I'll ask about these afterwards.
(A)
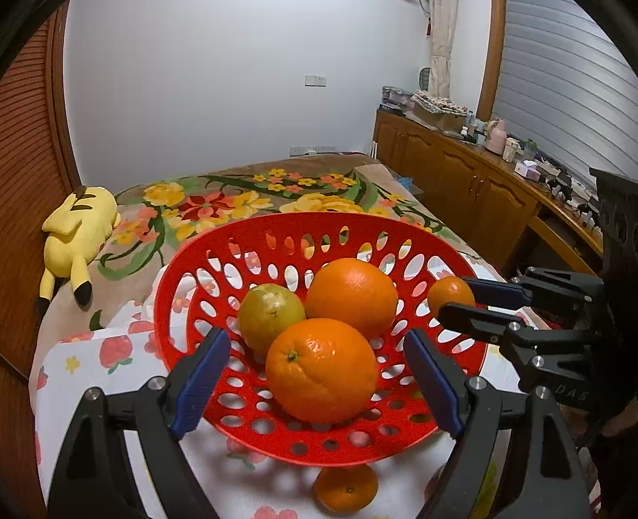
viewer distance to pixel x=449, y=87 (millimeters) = 1495
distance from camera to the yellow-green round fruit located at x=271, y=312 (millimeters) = 192
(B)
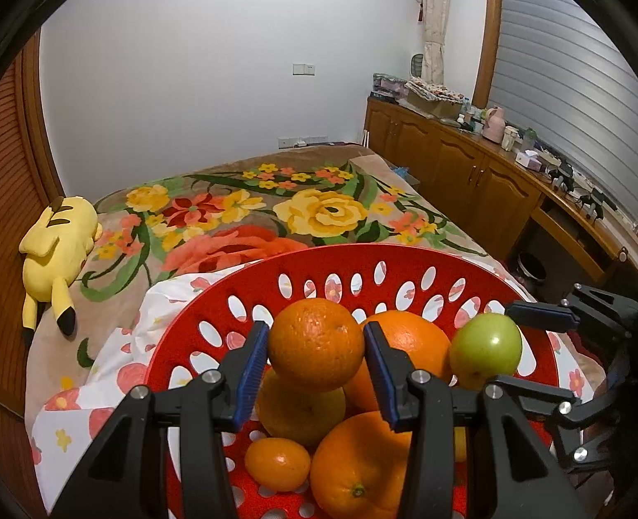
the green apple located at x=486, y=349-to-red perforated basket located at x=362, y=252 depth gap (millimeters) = 83
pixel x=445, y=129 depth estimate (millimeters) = 1258
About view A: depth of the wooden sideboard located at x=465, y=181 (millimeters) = 1294
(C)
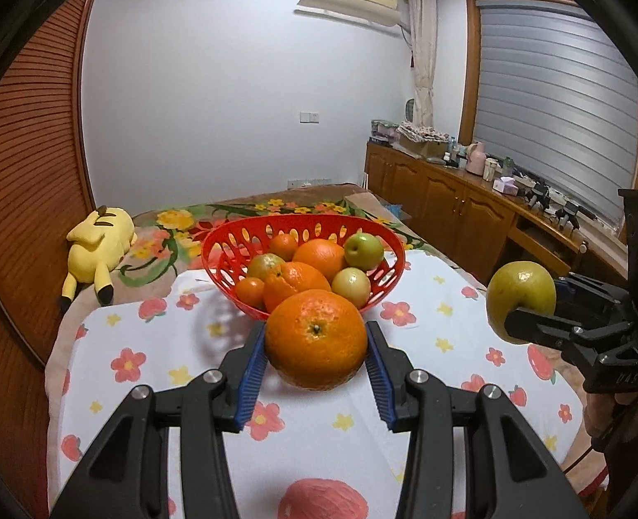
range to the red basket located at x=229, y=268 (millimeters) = 327
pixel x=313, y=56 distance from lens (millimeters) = 1573
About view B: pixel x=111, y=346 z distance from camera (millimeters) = 363
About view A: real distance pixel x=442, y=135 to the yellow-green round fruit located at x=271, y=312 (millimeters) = 1661
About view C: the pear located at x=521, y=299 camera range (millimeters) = 116
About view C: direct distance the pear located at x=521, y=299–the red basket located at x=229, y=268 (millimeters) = 321
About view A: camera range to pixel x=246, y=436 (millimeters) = 103
